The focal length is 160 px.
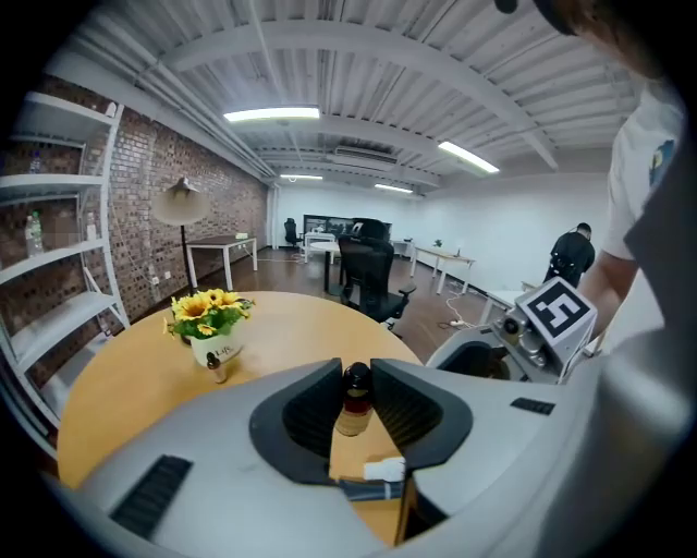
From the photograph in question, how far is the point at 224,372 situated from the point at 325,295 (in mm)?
2251

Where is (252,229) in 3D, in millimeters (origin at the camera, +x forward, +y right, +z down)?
(4365, -2971, -1356)

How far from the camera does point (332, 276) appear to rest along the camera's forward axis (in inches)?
137.47

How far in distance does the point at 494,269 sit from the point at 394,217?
3.768m

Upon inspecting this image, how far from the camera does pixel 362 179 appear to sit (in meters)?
5.022

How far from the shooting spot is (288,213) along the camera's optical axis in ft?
17.563

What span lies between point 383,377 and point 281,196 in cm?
629.5

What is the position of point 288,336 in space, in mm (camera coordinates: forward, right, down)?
(482, -202, 193)

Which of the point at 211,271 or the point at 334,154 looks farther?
the point at 334,154

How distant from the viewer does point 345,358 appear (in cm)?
42.8

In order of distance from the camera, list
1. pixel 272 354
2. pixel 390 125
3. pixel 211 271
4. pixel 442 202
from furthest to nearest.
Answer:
pixel 442 202, pixel 211 271, pixel 390 125, pixel 272 354

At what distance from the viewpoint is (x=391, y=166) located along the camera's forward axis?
3.503 meters

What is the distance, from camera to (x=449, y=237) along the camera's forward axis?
171.84 inches

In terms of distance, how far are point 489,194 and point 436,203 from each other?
6.476ft

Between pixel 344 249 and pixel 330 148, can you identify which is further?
pixel 330 148

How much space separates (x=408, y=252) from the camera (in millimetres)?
6059

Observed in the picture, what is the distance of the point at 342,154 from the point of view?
317.2cm
